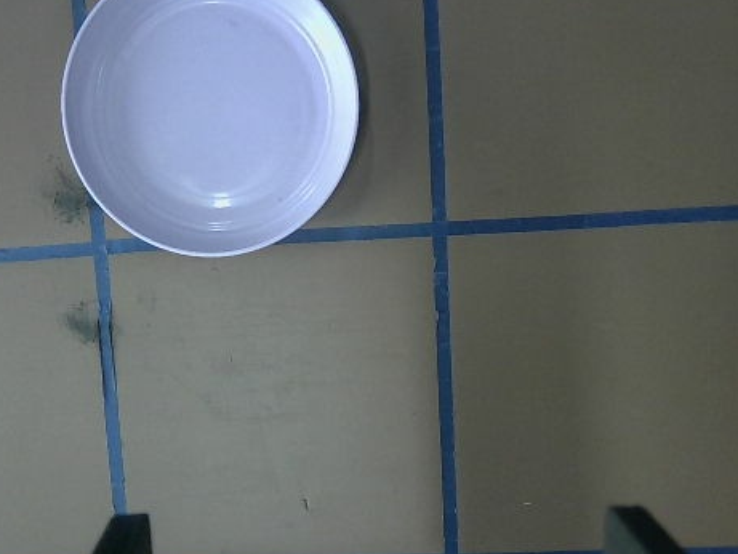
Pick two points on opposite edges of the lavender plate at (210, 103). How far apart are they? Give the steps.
Actual size ≈ 19.8 cm
Opposite edges: (61, 104), (359, 104)
Apparent size = 359 - 61 = 298 px
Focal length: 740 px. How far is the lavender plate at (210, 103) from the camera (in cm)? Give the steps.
Distance from the camera = focal length * actual size / apparent size = 740 * 19.8 / 298 = 49.2 cm
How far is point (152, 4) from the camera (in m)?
0.495
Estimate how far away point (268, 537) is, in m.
0.539
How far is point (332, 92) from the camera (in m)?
0.496
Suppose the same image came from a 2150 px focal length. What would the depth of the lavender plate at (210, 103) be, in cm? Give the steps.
Distance from the camera = focal length * actual size / apparent size = 2150 * 19.8 / 298 = 142.9 cm
